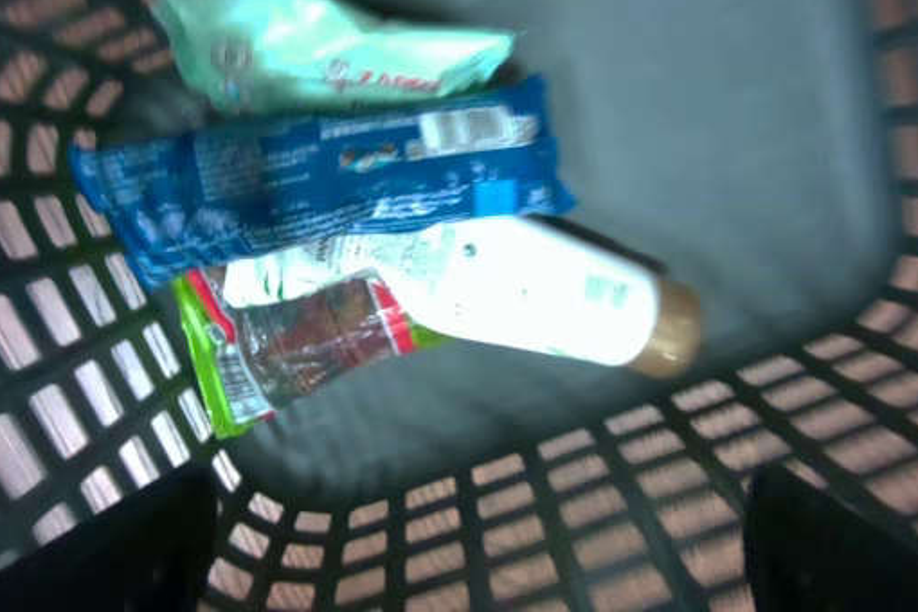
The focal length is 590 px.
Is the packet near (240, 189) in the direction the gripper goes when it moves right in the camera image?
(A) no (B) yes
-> A
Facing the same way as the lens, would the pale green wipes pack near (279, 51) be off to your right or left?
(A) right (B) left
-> B
